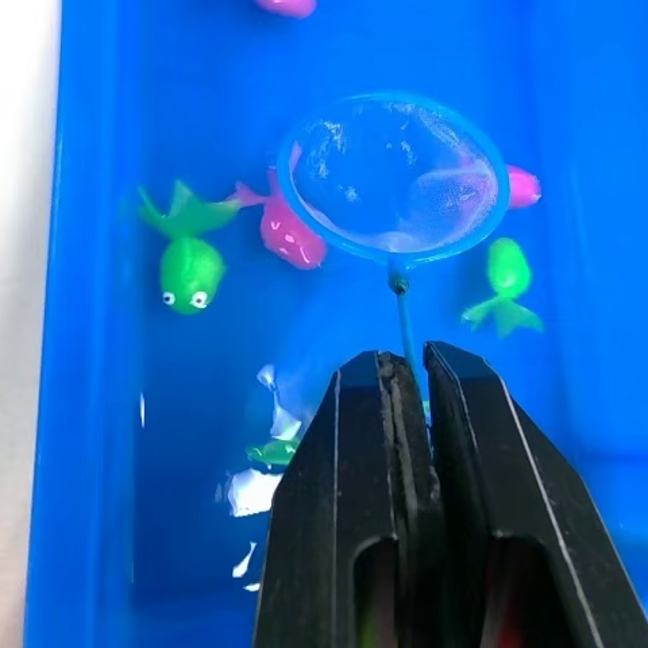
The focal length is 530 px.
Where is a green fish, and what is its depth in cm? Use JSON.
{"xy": [192, 263], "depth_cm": 15.6}
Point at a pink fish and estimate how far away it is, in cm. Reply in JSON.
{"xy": [288, 236], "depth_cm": 16.7}
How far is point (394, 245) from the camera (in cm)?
15.8
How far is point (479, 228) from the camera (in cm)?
16.1
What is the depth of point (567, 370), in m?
0.211
